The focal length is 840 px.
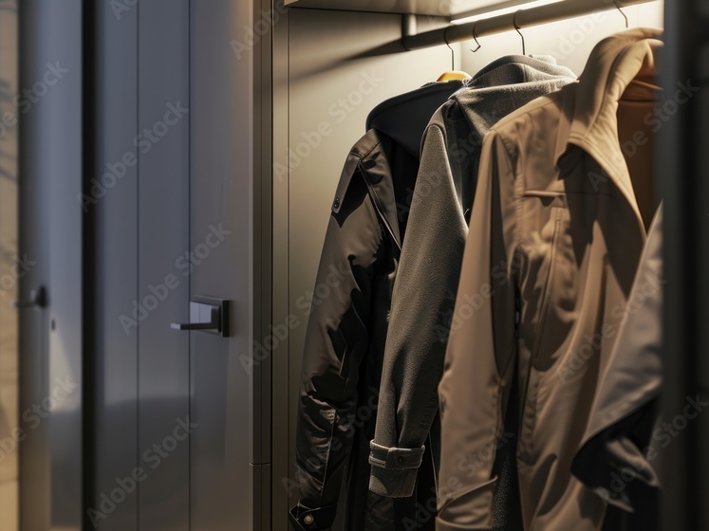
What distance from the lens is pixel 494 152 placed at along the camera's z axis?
48.3 inches

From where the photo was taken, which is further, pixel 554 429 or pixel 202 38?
pixel 202 38

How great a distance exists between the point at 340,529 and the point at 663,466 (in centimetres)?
133

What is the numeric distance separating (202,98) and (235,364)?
2.25 ft

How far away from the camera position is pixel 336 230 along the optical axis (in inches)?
62.0

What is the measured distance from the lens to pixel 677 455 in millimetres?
575

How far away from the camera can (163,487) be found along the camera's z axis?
2412mm

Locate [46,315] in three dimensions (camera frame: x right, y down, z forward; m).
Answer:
(-1.20, 0.19, 3.30)

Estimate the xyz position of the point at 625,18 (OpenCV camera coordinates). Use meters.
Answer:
(0.48, -0.44, 1.47)

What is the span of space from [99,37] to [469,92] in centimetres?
196

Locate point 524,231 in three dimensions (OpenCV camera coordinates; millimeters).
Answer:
(246, -49, 1207)

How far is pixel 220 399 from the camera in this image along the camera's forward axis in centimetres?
202

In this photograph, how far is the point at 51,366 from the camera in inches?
129

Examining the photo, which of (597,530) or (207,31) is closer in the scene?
(597,530)

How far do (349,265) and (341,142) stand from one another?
0.42m

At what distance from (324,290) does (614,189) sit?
0.61 metres

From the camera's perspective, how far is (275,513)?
1.84 meters

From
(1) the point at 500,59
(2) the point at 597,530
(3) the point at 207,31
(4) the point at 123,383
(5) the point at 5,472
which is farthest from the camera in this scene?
(5) the point at 5,472

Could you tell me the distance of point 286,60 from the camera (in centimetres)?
180

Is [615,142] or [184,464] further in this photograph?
[184,464]

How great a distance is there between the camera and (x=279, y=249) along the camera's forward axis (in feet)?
5.95

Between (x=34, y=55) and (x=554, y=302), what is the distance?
281 centimetres

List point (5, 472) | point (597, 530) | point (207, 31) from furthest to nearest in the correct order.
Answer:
point (5, 472) → point (207, 31) → point (597, 530)
